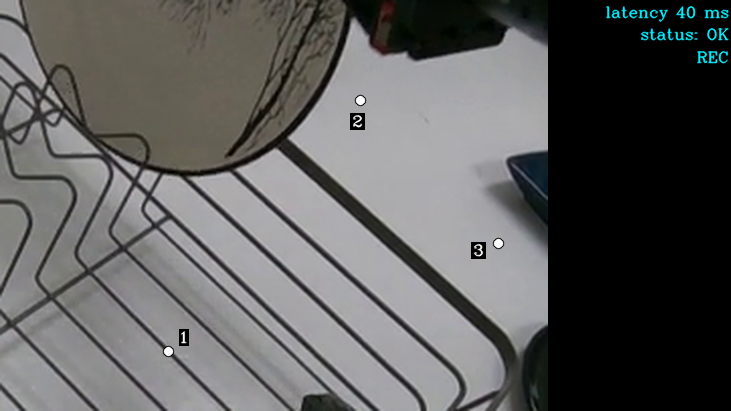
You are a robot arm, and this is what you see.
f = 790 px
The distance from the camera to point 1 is 46 centimetres.
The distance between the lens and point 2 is 71 centimetres.
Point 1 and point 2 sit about 33 centimetres from each other.
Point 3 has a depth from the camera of 66 centimetres.
